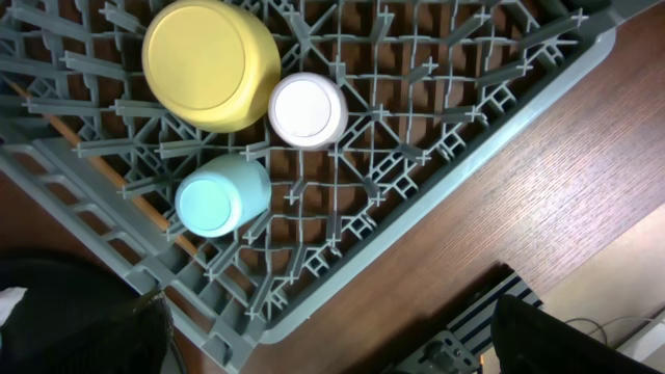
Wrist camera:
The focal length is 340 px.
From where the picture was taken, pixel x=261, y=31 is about 29.0 centimeters away.
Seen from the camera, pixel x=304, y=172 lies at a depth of 37.4 centimeters.
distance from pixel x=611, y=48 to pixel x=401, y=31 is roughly 19.8 centimeters
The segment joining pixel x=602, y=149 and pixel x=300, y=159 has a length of 33.1 centimeters.
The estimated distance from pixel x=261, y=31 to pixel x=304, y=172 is 14.9 centimeters.
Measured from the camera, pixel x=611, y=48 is 31.8 centimeters away.
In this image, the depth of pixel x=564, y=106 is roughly 36.0 centimeters.
